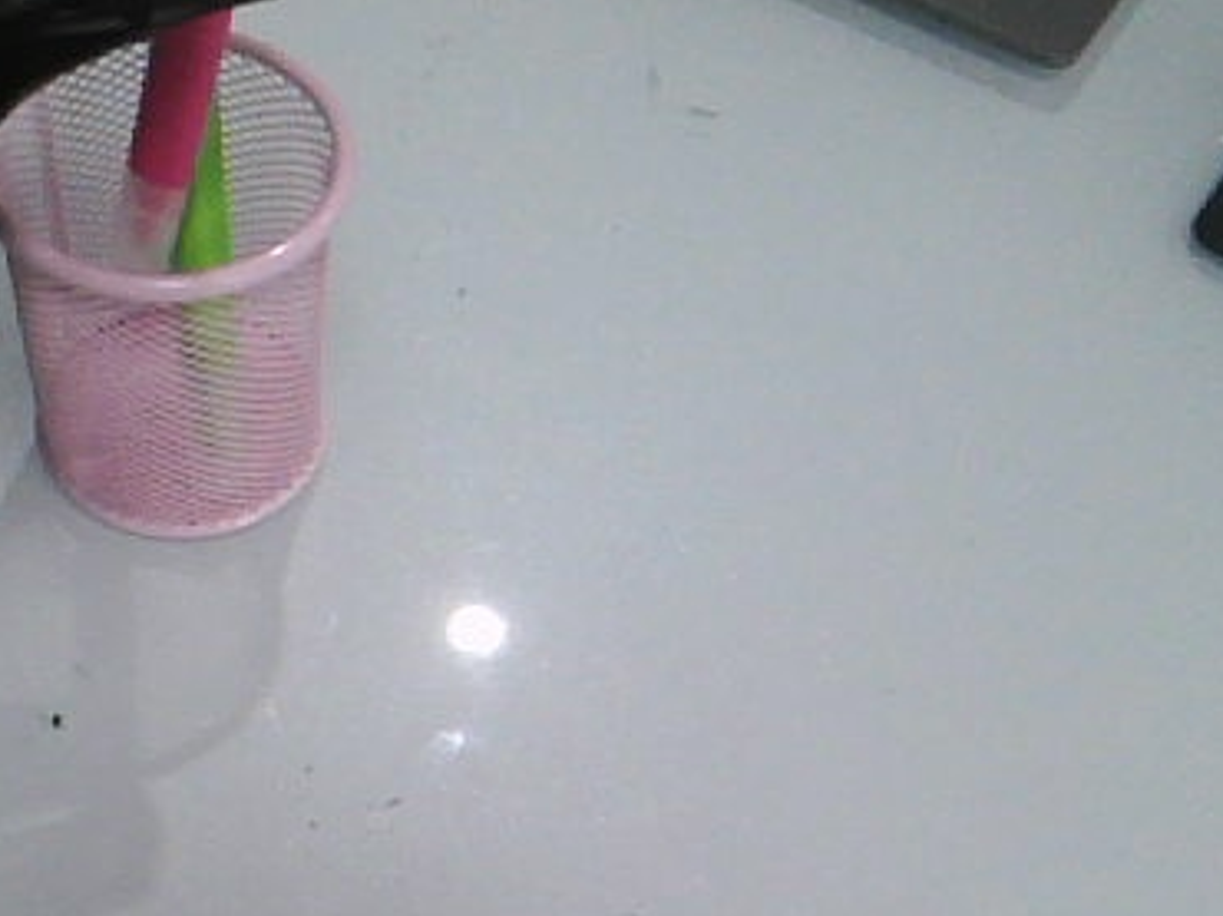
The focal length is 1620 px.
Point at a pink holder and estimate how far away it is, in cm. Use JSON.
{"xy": [176, 381], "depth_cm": 38.7}
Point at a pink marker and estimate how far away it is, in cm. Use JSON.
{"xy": [183, 51], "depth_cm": 34.1}
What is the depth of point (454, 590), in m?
0.442
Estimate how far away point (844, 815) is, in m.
0.415
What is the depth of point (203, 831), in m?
0.402
